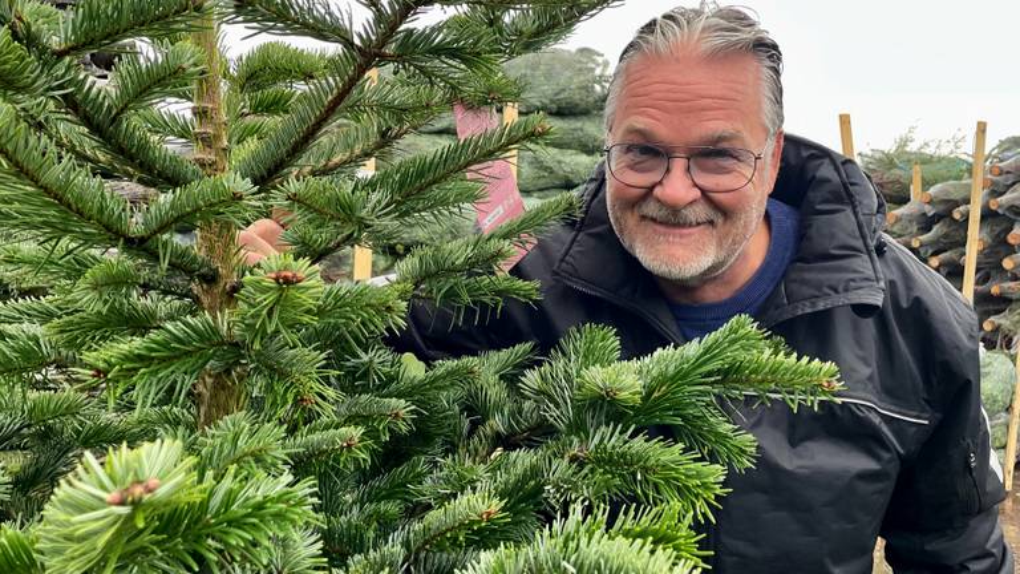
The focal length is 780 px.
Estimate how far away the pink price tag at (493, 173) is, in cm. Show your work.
Edges: (461, 104), (491, 230)
Real span ≈ 28.5 cm
Apparent span = √((491 - 461)² + (230 - 104)²) = 130 px
Depth = focal length × real span / apparent span = 780 × 28.5 / 130 = 171.0 cm
